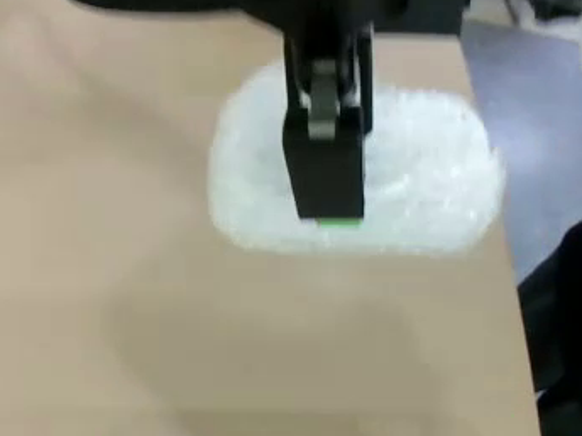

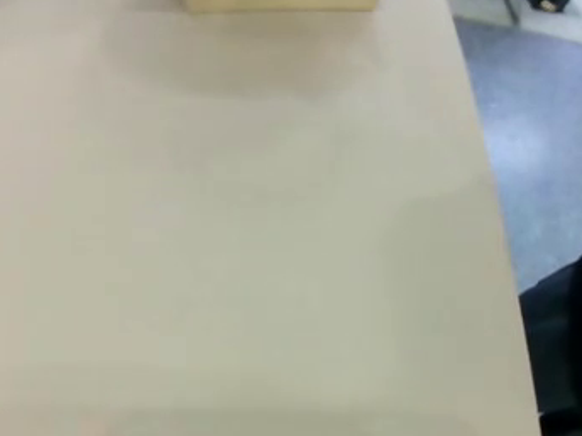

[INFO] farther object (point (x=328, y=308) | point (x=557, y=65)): point (x=557, y=65)
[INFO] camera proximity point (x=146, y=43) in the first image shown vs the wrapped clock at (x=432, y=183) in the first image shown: wrapped clock at (x=432, y=183) in the first image shown
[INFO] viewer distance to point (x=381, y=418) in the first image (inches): 20.1
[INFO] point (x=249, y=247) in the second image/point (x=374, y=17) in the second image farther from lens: point (x=374, y=17) in the second image
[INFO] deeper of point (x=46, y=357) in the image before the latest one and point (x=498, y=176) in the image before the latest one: point (x=46, y=357) in the image before the latest one
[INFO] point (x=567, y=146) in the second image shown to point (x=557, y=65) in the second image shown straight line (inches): 16.1
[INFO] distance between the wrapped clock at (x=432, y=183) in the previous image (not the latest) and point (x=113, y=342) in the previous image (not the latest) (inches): 12.9
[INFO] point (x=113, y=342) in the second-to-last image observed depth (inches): 20.1
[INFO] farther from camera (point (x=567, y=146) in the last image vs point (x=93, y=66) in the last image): point (x=567, y=146) in the last image
